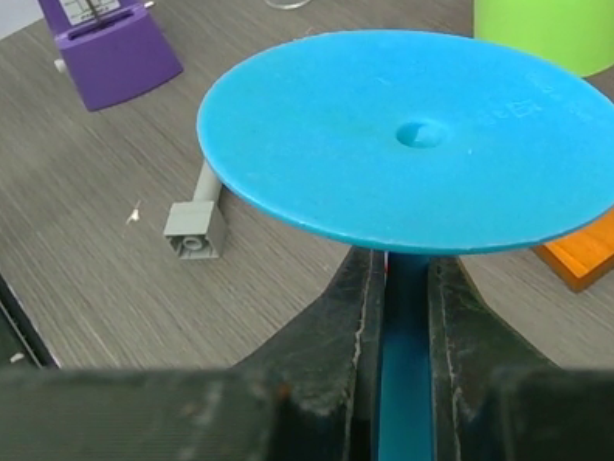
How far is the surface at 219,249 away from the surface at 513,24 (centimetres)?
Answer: 28.4 cm.
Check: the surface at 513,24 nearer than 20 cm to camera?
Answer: No.
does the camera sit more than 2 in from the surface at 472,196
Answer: Yes.
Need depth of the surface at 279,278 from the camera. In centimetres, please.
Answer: 49.0 cm.
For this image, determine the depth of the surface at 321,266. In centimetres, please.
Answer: 48.9 cm.
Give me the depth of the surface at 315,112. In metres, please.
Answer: 0.120 m.
